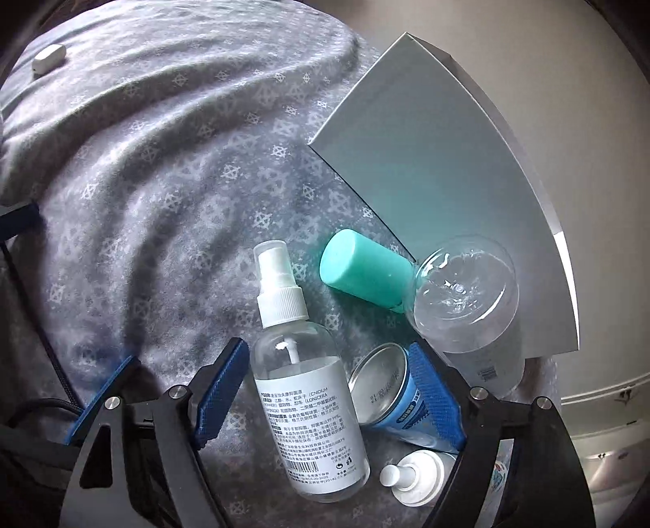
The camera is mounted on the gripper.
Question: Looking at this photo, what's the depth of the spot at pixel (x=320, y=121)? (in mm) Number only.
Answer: 183

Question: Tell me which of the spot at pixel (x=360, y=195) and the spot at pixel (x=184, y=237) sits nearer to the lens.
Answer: spot at pixel (x=184, y=237)

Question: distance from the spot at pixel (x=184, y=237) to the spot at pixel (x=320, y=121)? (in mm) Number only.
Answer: 147

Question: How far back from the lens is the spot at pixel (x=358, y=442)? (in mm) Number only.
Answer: 94

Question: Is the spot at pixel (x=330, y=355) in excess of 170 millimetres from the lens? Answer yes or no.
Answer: no

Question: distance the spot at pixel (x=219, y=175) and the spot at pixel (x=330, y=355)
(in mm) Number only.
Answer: 112

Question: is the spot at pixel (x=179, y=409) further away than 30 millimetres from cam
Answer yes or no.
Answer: yes

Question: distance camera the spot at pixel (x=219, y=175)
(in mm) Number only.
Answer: 128

